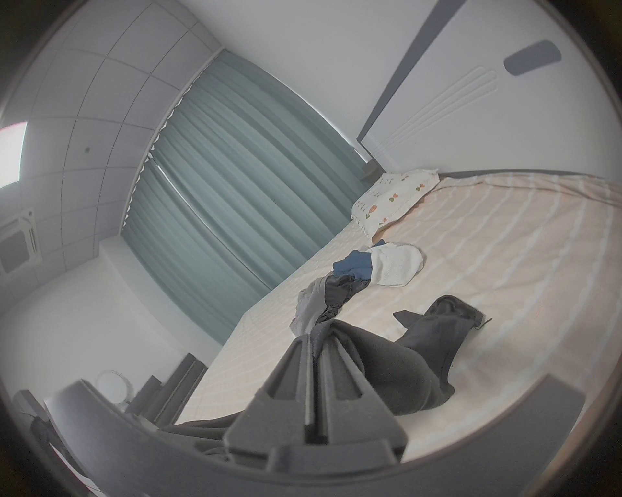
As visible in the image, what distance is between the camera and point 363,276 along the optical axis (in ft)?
1.652

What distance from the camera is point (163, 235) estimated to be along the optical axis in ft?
6.153

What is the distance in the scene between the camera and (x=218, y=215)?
5.670 feet

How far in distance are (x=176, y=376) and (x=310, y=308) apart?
8.685ft

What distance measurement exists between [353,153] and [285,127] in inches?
27.74

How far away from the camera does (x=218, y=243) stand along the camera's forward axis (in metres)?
1.830

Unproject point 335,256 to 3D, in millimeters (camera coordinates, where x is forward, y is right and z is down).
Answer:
(992, 150, 44)

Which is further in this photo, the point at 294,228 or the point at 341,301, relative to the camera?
the point at 294,228

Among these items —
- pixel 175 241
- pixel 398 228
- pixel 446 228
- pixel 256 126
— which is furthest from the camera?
pixel 175 241

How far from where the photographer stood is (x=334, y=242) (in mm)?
1272

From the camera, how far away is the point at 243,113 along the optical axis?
1.366 m

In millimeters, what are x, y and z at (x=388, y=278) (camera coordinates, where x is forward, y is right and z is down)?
(410, 205, 78)

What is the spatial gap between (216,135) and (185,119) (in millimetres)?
570

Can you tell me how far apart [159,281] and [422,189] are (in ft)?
11.249

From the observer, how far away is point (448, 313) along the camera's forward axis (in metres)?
0.207

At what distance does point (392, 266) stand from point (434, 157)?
548 millimetres

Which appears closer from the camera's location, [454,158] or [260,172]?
[454,158]

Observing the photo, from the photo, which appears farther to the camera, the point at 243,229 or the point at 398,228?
the point at 243,229

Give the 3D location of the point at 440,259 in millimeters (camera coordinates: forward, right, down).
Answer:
(357, 326, 26)

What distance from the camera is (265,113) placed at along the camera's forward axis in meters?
1.362

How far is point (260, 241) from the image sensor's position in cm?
178.5

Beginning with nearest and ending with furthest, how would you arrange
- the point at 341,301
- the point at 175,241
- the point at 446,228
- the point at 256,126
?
the point at 446,228 → the point at 341,301 → the point at 256,126 → the point at 175,241

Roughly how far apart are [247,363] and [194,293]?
2013mm
